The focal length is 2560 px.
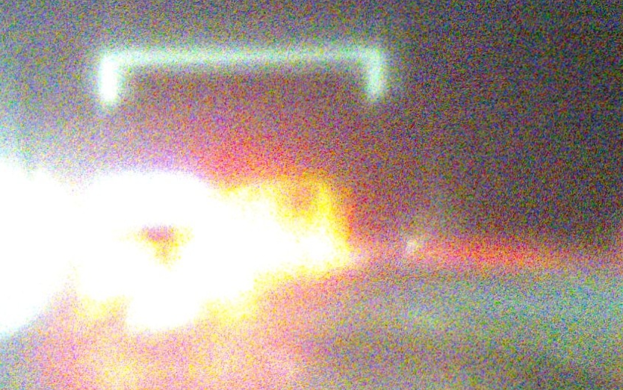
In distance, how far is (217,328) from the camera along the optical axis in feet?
101

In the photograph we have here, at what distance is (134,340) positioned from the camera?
101ft

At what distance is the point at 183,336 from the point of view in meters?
30.7

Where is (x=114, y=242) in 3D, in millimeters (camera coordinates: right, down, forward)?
(-2363, 569, 30715)

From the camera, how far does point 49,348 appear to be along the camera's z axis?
100 ft

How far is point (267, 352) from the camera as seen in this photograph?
101 ft

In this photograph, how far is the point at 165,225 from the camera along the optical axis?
30830 mm

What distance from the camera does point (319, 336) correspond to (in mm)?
30939

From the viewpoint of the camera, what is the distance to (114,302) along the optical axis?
30770mm

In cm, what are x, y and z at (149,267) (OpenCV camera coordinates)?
(-195, 87, 3066)

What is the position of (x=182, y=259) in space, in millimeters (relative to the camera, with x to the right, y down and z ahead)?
(-1538, 768, 30620)

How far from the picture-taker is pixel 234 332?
101 ft
